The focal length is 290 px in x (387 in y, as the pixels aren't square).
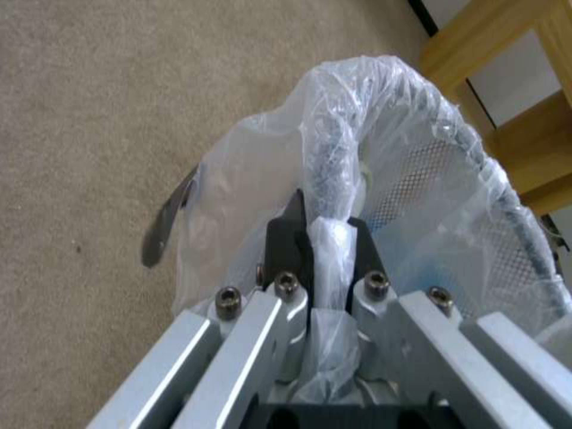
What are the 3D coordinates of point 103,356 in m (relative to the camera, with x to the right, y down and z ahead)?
(-0.201, 0.115, 0.315)

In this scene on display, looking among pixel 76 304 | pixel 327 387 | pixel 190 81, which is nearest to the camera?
pixel 327 387

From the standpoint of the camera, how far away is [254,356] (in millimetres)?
70

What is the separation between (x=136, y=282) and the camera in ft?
1.163

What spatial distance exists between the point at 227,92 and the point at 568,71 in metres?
1.139

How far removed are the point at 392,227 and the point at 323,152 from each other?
0.122 m

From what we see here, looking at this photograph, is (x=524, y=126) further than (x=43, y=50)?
Yes

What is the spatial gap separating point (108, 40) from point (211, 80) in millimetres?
160

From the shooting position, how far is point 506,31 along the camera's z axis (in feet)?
3.218

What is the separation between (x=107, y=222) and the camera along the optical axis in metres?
0.352

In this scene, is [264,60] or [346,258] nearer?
[346,258]

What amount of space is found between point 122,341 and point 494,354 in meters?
0.361

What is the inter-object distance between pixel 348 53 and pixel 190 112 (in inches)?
22.61

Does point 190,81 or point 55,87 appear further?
point 190,81

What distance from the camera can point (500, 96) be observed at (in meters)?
1.580

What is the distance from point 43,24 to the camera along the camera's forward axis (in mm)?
368

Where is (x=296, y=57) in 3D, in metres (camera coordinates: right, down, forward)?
(0.026, -0.288, 0.688)

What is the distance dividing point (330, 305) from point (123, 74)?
0.442m

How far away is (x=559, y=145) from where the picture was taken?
1.215 meters

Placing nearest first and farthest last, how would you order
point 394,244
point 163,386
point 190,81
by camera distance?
point 163,386, point 394,244, point 190,81

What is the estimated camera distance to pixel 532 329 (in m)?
0.191

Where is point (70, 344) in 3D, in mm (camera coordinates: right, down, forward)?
(-228, 100, 301)

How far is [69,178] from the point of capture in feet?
1.114
